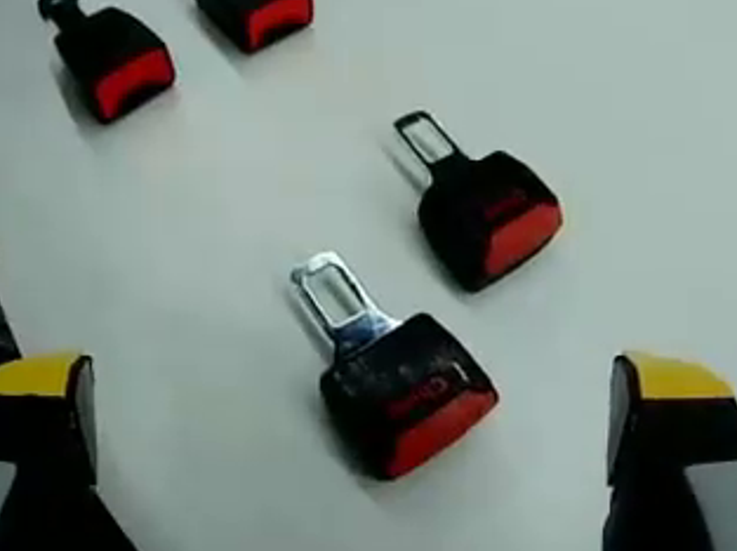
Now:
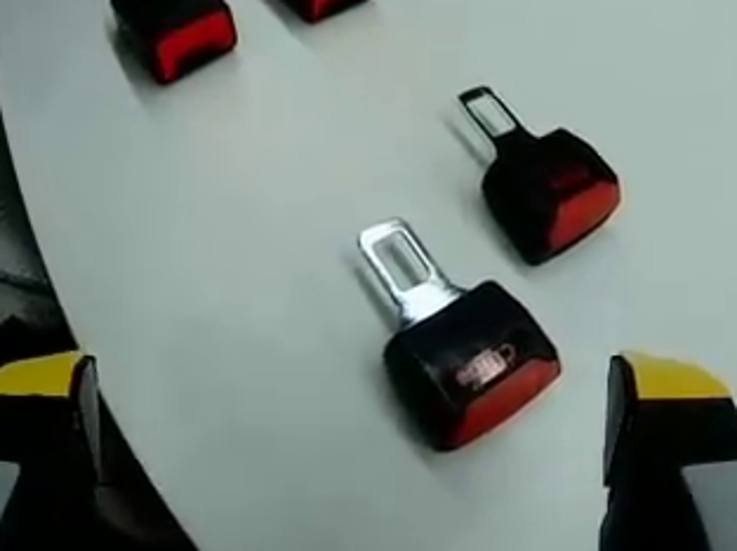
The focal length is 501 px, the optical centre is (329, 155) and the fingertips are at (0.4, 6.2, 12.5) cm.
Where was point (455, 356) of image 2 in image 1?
[389, 389]
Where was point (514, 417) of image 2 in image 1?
[451, 448]
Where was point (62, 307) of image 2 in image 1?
[17, 345]
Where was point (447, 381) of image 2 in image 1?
[382, 413]
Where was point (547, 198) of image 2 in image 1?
[481, 228]
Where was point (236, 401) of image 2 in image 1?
[181, 431]
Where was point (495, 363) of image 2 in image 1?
[427, 396]
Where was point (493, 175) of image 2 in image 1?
[429, 202]
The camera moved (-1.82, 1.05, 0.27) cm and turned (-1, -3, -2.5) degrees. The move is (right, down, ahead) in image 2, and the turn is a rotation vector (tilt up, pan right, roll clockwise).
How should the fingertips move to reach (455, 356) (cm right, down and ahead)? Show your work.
Same point in image 1: (389, 389)
Lens distortion: too large to triangulate
Estimated depth ≈ 15.6 cm
Right of the camera ≈ 4.3 cm
Down from the camera ≈ 6.8 cm
From the fingertips = (right, down, depth) − fingertips = (4.3, 6.8, 15.6) − (0.4, 6.2, 12.5) = (3.9, 0.6, 3.1) cm
If I closed now, would that point be between the fingertips? no
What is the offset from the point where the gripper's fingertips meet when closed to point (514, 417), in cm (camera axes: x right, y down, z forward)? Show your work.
Same point in image 1: (451, 448)
Lens distortion: too large to triangulate
Estimated depth ≈ 16.3 cm
Right of the camera ≈ 7.1 cm
Down from the camera ≈ 10.1 cm
From the fingertips = (right, down, depth) − fingertips = (7.1, 10.1, 16.3) − (0.4, 6.2, 12.5) = (6.7, 3.9, 3.8) cm
If I closed now, would that point be between the fingertips? no
